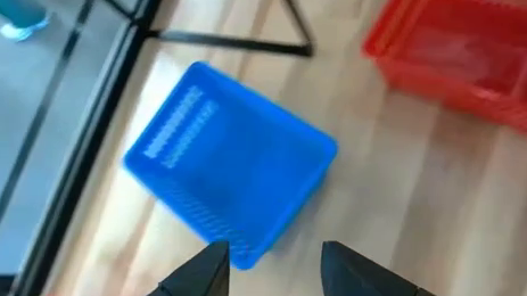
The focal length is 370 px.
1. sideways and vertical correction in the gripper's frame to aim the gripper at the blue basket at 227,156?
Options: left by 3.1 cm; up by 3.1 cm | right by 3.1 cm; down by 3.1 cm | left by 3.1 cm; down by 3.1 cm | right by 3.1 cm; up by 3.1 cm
left by 3.1 cm; down by 3.1 cm
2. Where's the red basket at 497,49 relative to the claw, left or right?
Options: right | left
right
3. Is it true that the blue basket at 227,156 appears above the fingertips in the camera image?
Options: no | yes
yes
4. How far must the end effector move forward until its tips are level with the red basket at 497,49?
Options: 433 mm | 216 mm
216 mm
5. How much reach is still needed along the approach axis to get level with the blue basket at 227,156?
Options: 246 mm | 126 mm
246 mm
